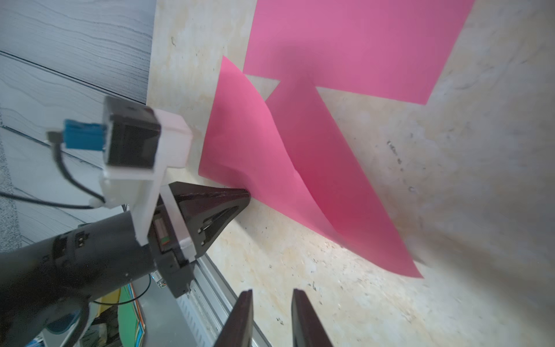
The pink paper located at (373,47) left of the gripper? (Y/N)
N
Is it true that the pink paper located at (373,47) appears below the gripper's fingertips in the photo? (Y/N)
N
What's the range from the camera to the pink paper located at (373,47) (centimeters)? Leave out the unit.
14
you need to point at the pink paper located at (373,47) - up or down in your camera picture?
up
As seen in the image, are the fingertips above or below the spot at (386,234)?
below
